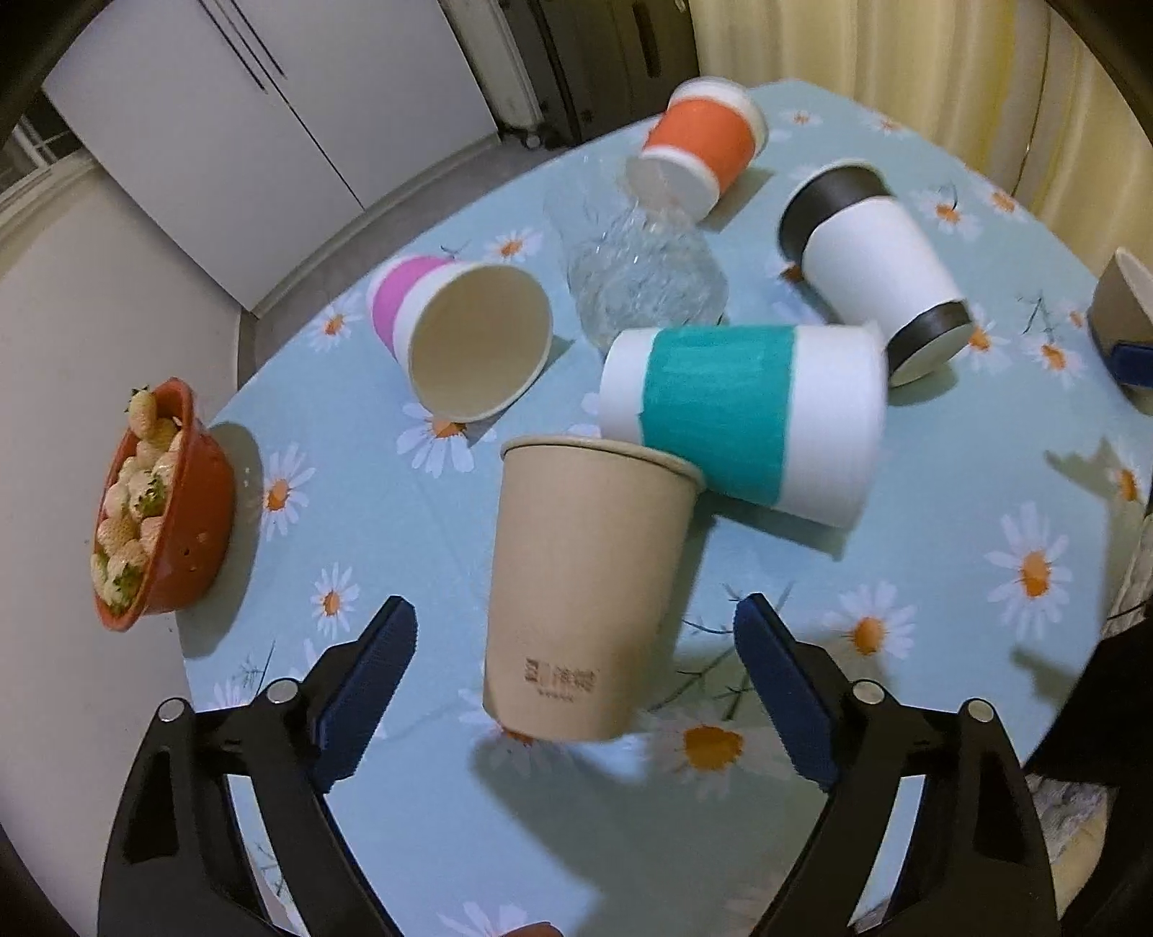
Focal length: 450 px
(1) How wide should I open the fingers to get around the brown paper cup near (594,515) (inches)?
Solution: 2.1 inches
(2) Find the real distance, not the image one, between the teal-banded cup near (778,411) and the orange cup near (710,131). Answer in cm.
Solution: 19.7 centimetres
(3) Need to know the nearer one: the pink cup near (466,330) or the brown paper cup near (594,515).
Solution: the brown paper cup
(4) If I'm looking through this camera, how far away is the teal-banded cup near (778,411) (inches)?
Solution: 4.6 inches
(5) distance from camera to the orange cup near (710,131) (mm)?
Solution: 190 millimetres
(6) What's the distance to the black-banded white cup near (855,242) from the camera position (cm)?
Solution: 14.2 centimetres
